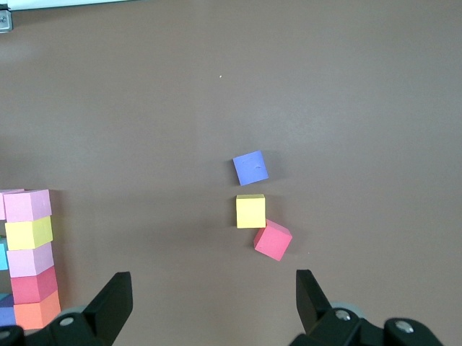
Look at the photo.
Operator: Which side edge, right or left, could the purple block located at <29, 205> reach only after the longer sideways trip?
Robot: Right
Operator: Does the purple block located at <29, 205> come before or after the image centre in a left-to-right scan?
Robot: Before
